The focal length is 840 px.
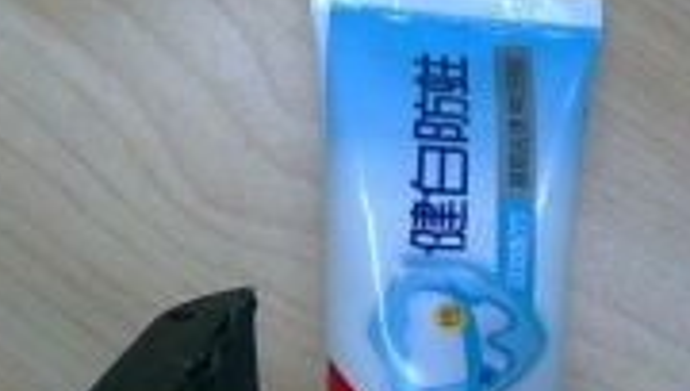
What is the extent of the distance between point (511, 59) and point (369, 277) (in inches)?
2.11

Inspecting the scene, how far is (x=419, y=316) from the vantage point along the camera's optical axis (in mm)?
144

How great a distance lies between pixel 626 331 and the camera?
0.164 metres

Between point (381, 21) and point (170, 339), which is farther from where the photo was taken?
point (381, 21)

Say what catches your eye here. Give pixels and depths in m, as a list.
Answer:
- toothpaste tube (458, 389): 0.140 m

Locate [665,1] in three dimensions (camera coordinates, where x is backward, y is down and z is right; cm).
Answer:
(-17.7, -4.1, 6.9)

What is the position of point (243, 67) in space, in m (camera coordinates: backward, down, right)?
(-0.183, -0.026, -0.020)

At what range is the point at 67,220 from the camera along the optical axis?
180 millimetres

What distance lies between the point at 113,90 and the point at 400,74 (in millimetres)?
63

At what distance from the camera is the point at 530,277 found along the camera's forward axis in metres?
0.148

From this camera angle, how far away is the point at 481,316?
5.68 inches

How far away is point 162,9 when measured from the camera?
187mm

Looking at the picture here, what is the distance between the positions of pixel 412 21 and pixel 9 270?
3.79 inches

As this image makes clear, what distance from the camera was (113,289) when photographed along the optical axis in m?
0.176

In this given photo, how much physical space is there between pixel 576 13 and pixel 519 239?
0.173 feet

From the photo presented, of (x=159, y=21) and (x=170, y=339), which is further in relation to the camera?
(x=159, y=21)

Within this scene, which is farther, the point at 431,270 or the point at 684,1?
the point at 684,1

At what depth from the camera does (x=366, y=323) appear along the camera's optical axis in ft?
0.476
